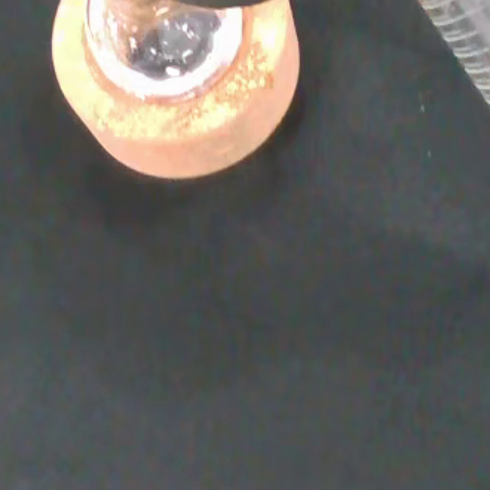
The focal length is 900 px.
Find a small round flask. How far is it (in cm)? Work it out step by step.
Position in the image: (181, 88)
Opposite edges: (53, 60), (291, 96)
Size in pixels = √((291 − 53)² + (96 − 60)²) = 241 px
Actual size ≈ 7.9 cm
Distance = focal length × actual size ÷ size in pixels = 900 × 7.9 ÷ 241 = 29.5 cm
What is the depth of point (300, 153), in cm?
30.5
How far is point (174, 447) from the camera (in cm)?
29.2
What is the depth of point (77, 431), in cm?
30.1
